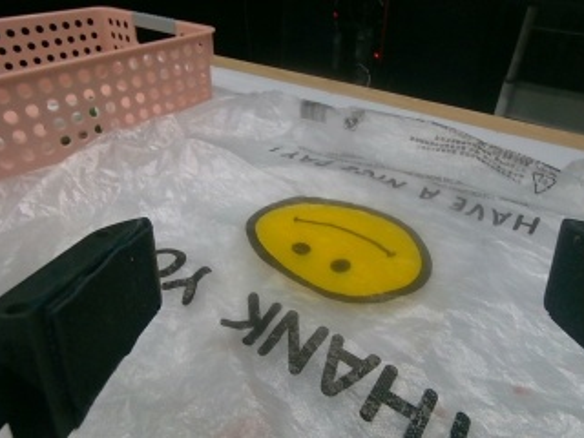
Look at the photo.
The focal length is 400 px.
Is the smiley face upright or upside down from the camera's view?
Upside down
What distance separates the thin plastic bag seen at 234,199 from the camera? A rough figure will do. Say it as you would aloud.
Eleven inches
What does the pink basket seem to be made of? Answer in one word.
Plastic
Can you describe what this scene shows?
A wrinkled white plastic bag printed with a yellow smiley face and black lettering is spread across a table, seen upside down. A pink basket with round holes sits at the upper left, and two dark gripper fingers reach in from the sides. The background behind the table is mostly dark.
